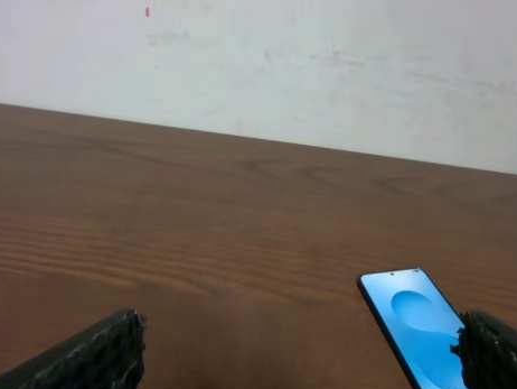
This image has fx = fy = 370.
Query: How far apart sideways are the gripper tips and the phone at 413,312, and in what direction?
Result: Best guess: 0.100 meters right.
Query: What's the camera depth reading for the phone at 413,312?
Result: The phone at 413,312 sits about 0.320 meters away.
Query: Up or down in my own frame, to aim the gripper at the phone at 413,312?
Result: You'd move down.
